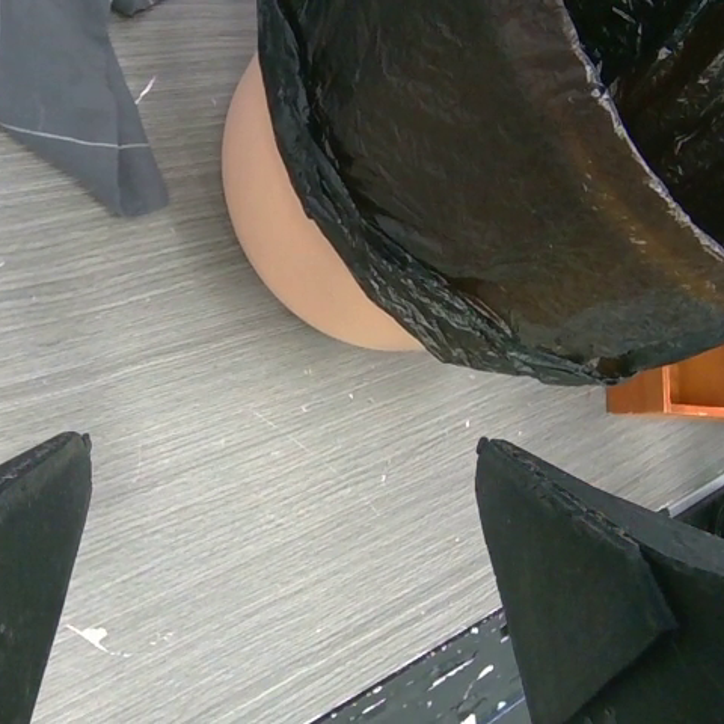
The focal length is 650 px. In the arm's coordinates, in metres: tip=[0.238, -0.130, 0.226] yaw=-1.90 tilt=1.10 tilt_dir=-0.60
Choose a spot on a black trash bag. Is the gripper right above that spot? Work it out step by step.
Black trash bag: pixel (512, 233)
Going straight down, the gripper lands at: (101, 459)
Gap right in the image: about 0.083 m
Gap up in the image: about 0.066 m
Image right, in the arm's axes = (cos(yaw), sin(yaw)) = (cos(-1.90), sin(-1.90)) = (-0.323, -0.946)
Image up, in the arm's axes = (-sin(yaw), cos(yaw)) = (0.946, -0.323)
Move = gap right * image right + gap up * image up = 0.083 * (-0.323, -0.946) + 0.066 * (0.946, -0.323) = (0.036, -0.100) m
Target = tip + move = (0.238, -0.130) + (0.036, -0.100) = (0.274, -0.230) m
Length of the move = sqrt(0.036^2 + (-0.100)^2) = 0.106 m
Lined up (within 0.02 m)? 0.106 >= 0.02, so no
